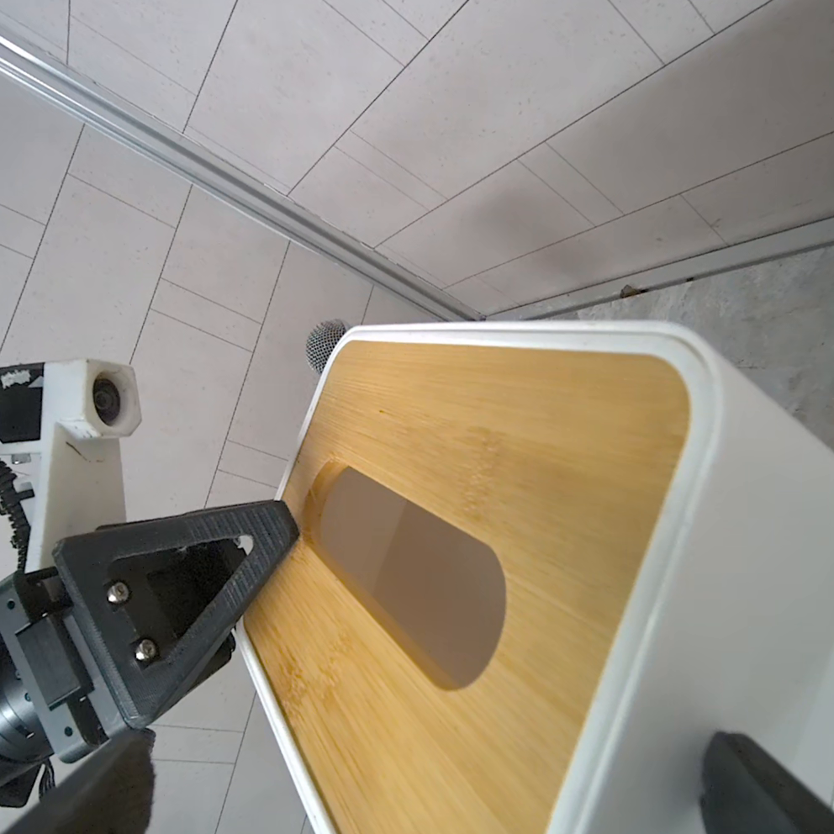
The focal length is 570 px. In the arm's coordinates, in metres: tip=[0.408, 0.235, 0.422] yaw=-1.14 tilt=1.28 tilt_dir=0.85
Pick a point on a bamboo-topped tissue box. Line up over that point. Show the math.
Bamboo-topped tissue box: pixel (519, 441)
Spot straight below the gripper: (498, 765)
Gap right in the picture: about 0.013 m
Gap up in the picture: about 0.058 m
Picture right, in the arm's axes = (cos(yaw), sin(yaw)) = (cos(-1.14), sin(-1.14)) = (0.418, -0.909)
Picture up, in the arm's axes = (-sin(yaw), cos(yaw)) = (0.909, 0.418)
Move = gap right * picture right + gap up * picture up = 0.013 * (0.418, -0.909) + 0.058 * (0.909, 0.418) = (0.058, 0.012) m
New position = tip + move = (0.408, 0.235) + (0.058, 0.012) = (0.466, 0.247) m
Distance to move = sqrt(0.058^2 + 0.012^2) = 0.059 m
Lined up to begin with (within 0.02 m)? 0.059 >= 0.02, so no
